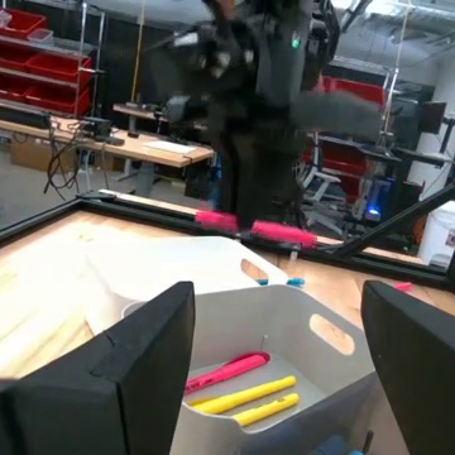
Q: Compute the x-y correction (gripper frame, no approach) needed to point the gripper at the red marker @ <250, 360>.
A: 0.5 cm to the left, 20.6 cm down.
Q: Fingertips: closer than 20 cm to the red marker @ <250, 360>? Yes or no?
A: No.
